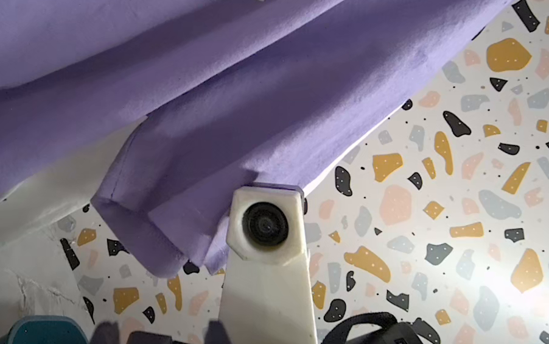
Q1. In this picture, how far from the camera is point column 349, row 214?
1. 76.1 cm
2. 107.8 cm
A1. 1

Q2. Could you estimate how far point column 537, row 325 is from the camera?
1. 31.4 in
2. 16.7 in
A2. 1

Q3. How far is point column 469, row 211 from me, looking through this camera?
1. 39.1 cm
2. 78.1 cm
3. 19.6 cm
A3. 2

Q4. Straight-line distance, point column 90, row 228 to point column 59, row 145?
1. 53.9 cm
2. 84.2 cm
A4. 1

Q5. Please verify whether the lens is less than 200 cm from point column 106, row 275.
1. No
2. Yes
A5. 2

